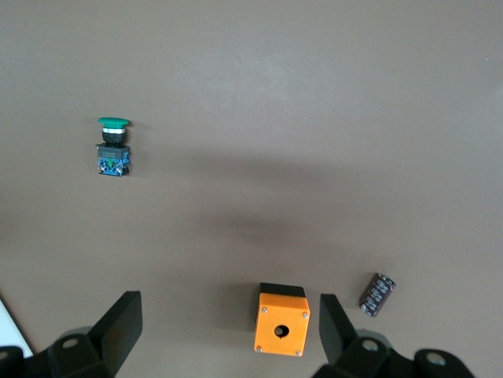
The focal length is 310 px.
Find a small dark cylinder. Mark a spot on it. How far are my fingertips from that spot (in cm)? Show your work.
Where the fingertips would meet: pixel (233, 301), depth ≈ 16.4 cm
Small dark cylinder: pixel (376, 294), depth ≈ 46.4 cm
Ahead = object depth − fingertip depth = 46.4 − 16.4 = 30.0 cm
Right of the fingertips ≈ 20.0 cm
Down from the fingertips ≈ 9.9 cm
Total distance = √(ahead² + right² + down²) = √(30.0² + 20.0² + 9.9²) = 37.4 cm
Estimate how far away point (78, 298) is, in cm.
50.2
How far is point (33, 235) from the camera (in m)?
0.477
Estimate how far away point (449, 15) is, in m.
0.393
